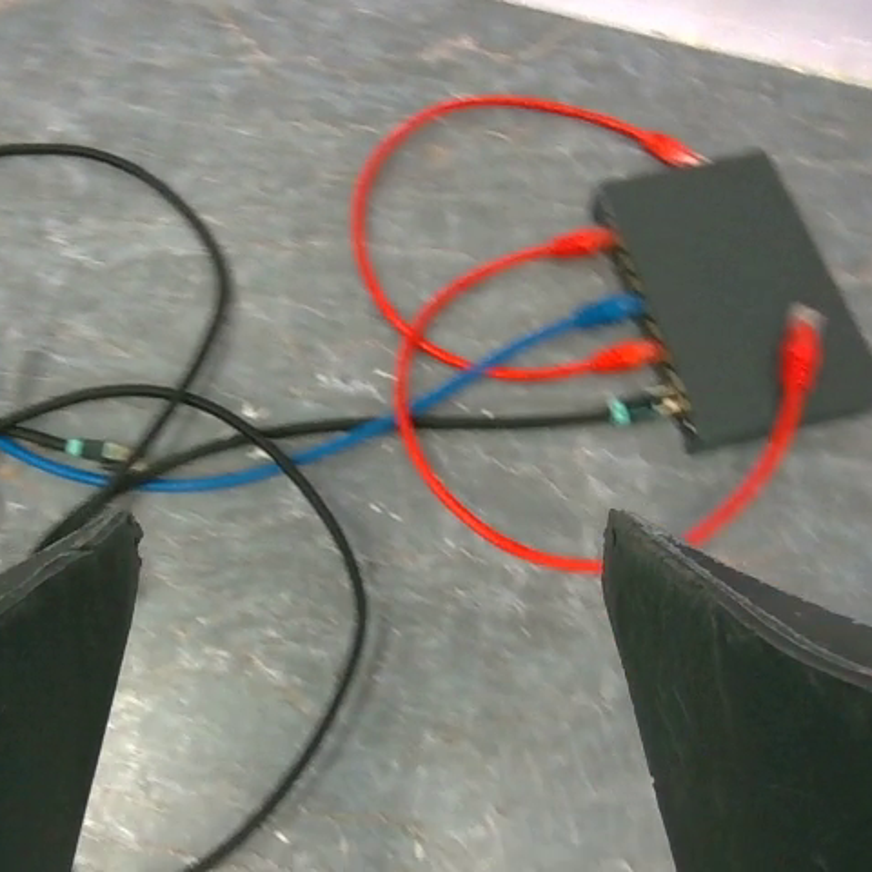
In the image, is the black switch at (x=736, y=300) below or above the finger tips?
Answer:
In the image, the black switch at (x=736, y=300) is above the finger tips.
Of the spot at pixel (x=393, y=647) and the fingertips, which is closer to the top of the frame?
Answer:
The fingertips are closer to the top edge than the spot at pixel (x=393, y=647).
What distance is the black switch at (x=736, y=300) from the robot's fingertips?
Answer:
About 32.8cm from the black switch at (x=736, y=300).
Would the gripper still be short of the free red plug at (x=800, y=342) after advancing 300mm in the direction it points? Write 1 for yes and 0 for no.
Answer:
0
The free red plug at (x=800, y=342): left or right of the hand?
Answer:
Hmm, right.
